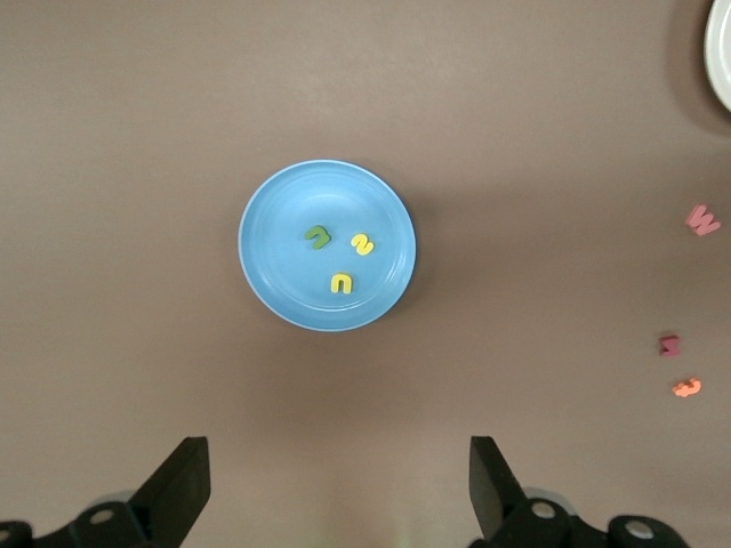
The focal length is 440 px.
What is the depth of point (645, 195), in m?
0.491
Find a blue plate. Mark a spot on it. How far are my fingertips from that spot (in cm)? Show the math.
Where the fingertips would meet: pixel (341, 446), depth ≈ 16.4 cm
Blue plate: pixel (331, 194), depth ≈ 49.3 cm
Ahead = object depth − fingertip depth = 49.3 − 16.4 = 32.9 cm
Right of the fingertips ≈ -3.1 cm
Down from the fingertips ≈ -15.6 cm
Distance = √(ahead² + right² + down²) = √(32.9² + (-3.1)² + (-15.6)²) = 36.5 cm
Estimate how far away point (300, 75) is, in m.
0.461
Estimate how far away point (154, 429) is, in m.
0.604
